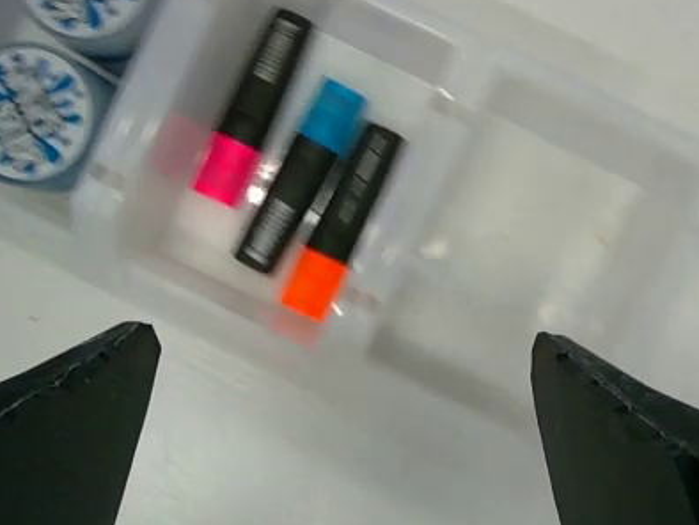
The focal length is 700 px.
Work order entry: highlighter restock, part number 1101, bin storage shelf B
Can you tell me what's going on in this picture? A gripper's two dark fingers are seen above a pale surface with translucent containers, one holding three black markers with pink, blue and orange ends, and round blue-and-white patterned items sit at the upper left.
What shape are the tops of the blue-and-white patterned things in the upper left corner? Round
Let me know the depth of pixel (x=621, y=148). (Unit: meters) 0.310 m.
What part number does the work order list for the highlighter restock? Part number 1101
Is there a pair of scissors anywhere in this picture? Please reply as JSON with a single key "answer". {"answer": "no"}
Looking at this photo, is pixel (x=428, y=172) farther from the camera than pixel (x=630, y=80)? Answer yes or no. No.
In terms of distance from the camera, does pixel (x=196, y=314) exceed the white translucent tray at pixel (x=634, y=126)? Answer yes or no. Yes.
What's the 3D distance pixel (x=437, y=217) to the white translucent tray at pixel (x=634, y=126) (meters)? 0.112 m.
